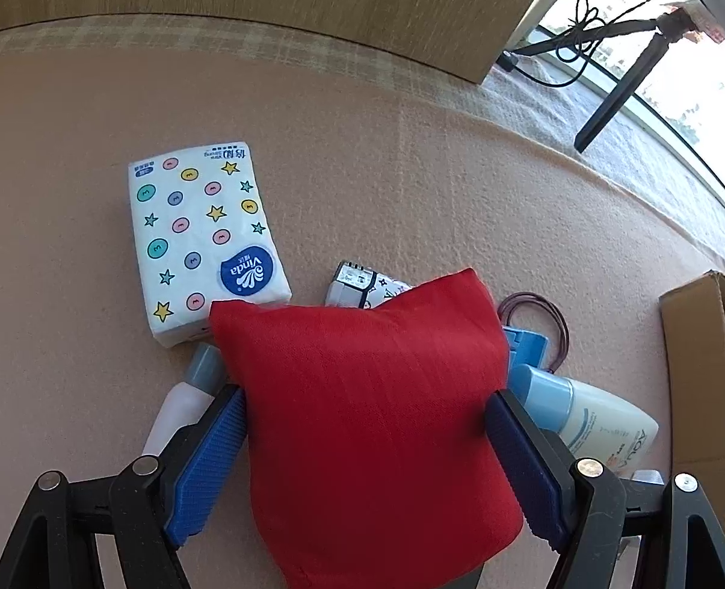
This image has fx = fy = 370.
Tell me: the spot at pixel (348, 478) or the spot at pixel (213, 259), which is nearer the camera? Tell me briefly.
Looks like the spot at pixel (348, 478).
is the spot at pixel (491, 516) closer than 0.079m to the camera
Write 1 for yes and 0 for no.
0
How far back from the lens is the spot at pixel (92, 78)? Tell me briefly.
The depth is 0.158m.
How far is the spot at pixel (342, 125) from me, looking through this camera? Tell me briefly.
Around 0.198m.
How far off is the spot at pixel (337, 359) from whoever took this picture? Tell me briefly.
About 0.108m.
